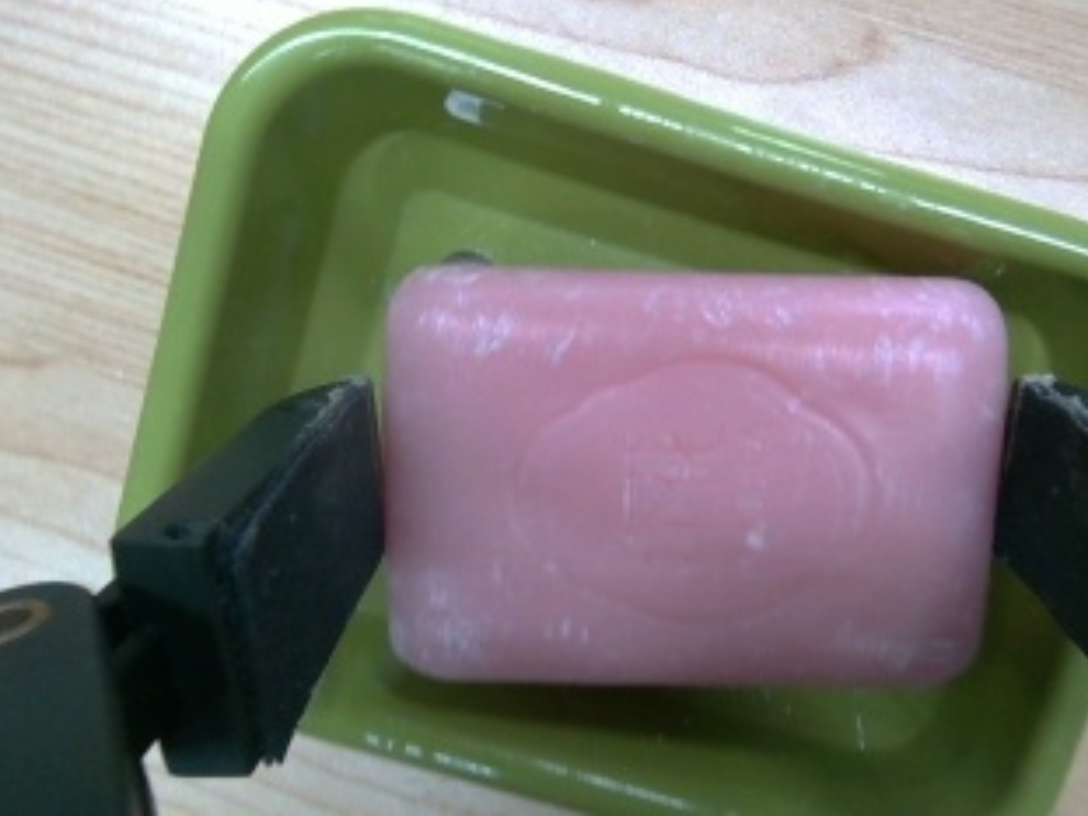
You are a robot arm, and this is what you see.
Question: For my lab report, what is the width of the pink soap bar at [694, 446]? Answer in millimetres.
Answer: 42mm

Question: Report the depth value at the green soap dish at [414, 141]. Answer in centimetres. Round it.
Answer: 11cm

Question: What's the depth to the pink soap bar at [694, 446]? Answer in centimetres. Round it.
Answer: 8cm

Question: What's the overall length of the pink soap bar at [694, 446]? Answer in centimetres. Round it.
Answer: 6cm

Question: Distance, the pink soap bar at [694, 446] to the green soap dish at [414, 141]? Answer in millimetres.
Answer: 67mm

